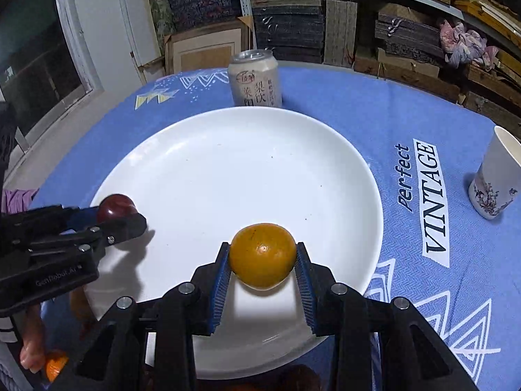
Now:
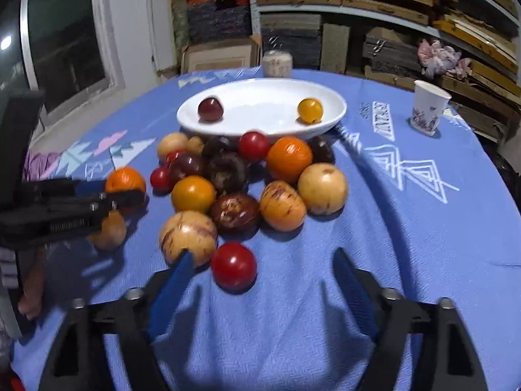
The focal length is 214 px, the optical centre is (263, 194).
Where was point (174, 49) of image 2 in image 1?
[156, 39]
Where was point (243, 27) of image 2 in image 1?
[231, 8]
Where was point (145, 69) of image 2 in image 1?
[125, 67]
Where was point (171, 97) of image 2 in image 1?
[117, 135]
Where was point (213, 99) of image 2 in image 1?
[123, 201]
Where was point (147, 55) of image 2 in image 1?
[126, 51]
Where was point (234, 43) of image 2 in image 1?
[222, 27]
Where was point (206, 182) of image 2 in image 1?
out of view
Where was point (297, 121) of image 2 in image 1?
hidden
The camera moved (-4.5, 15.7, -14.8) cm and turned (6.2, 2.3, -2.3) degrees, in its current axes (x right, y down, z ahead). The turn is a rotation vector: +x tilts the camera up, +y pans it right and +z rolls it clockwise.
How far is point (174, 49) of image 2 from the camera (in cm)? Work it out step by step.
Same point in image 1: (156, 39)
Lens distortion: too large to triangulate
Estimated depth ~ 127.8 cm
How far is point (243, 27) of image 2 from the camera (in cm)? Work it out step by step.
Same point in image 1: (231, 8)
Lens distortion: too large to triangulate
Estimated depth ~ 116.1 cm
